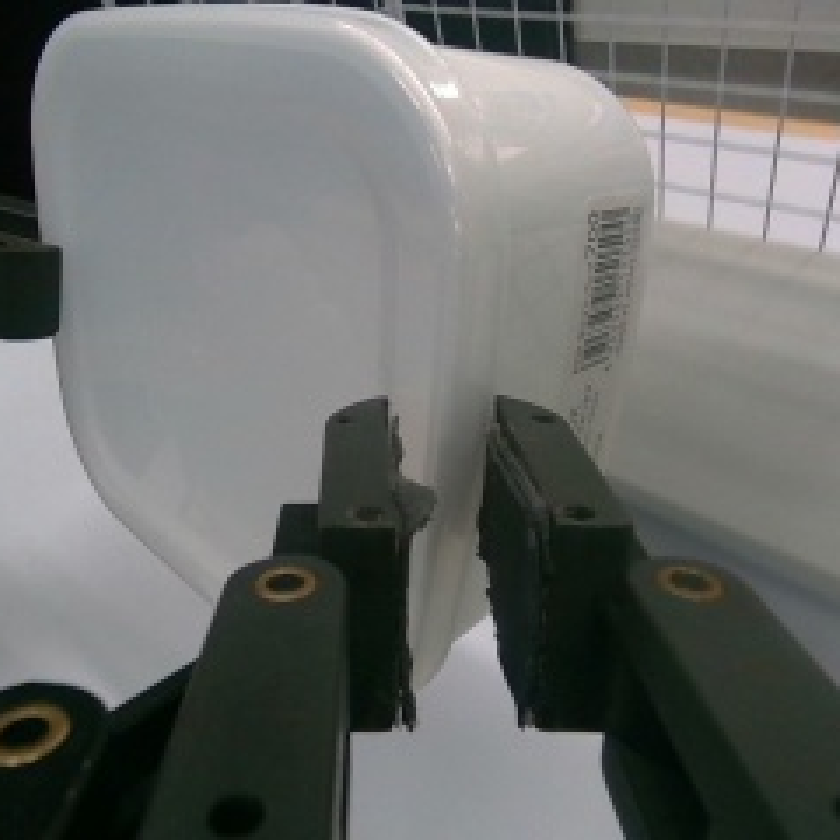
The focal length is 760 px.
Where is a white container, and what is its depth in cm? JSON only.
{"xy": [330, 187], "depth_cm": 11.7}
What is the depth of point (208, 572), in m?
0.184
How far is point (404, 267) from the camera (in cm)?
10.5
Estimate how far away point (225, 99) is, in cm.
13.0
